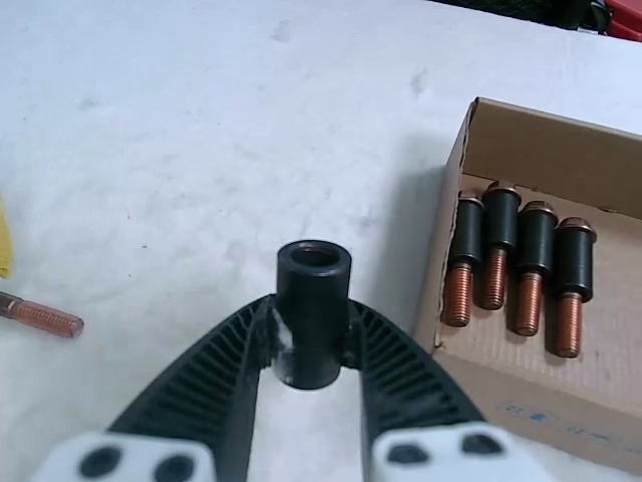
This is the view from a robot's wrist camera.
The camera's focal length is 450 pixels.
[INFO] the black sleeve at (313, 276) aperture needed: 0.021 meters.
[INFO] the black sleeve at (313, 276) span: 0.042 meters.
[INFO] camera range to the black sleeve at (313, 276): 0.115 meters.
